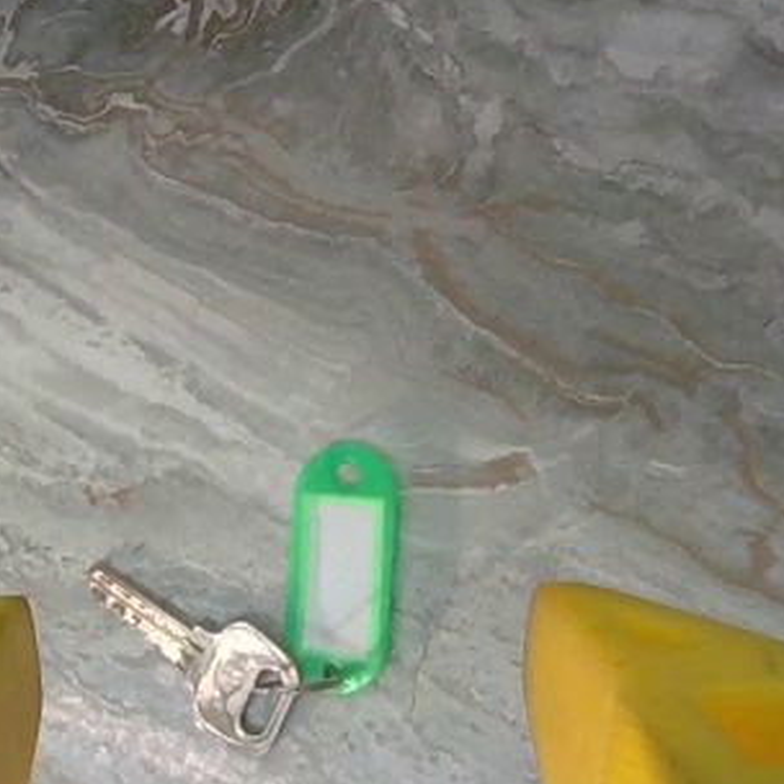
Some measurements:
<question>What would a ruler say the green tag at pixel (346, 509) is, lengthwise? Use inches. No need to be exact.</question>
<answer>2</answer>
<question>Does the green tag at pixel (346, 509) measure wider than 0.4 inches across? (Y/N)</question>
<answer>Y</answer>
